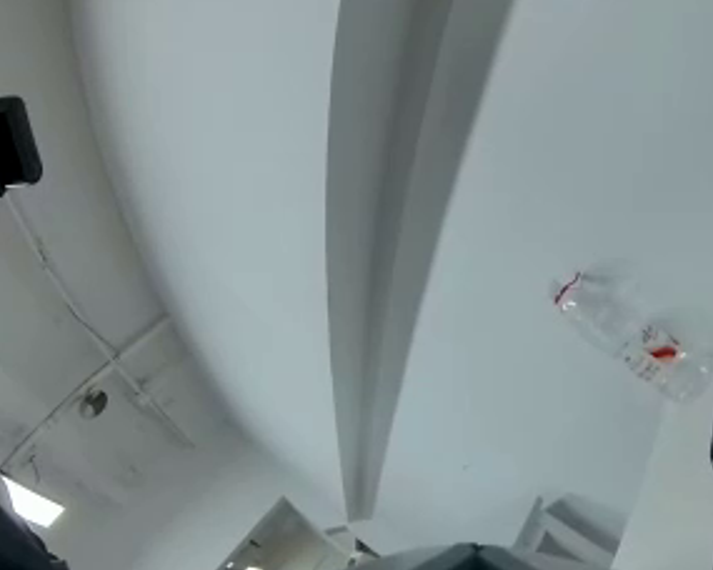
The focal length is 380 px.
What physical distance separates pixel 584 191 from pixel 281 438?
2.033m

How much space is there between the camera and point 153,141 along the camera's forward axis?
109.1 centimetres

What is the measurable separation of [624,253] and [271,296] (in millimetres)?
851

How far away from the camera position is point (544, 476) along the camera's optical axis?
89.0cm

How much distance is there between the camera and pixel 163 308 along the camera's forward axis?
2.102 meters

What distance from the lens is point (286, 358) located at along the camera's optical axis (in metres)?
1.252

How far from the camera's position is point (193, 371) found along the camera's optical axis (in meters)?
2.475

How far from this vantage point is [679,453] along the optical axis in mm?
357

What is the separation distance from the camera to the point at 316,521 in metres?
2.751

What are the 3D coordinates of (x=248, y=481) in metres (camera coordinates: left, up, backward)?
(0.939, -1.517, -2.862)

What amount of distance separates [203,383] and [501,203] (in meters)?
2.507

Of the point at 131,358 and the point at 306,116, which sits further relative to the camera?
the point at 131,358

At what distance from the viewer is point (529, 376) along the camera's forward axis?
0.750 metres

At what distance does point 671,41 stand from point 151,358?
8.140 ft

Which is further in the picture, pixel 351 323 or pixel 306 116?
pixel 351 323

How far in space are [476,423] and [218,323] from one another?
1.086m

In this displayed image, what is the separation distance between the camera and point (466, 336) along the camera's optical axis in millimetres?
829

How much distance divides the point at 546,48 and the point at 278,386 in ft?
4.545

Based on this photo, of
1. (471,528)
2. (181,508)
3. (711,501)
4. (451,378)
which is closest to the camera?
(711,501)

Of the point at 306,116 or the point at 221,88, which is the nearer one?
the point at 306,116

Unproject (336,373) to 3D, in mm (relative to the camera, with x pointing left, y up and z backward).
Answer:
(63, -250, -1087)

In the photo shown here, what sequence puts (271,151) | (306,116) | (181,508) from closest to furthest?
1. (306,116)
2. (271,151)
3. (181,508)

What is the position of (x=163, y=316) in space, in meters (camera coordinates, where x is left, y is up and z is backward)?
(1.067, -0.140, -2.118)
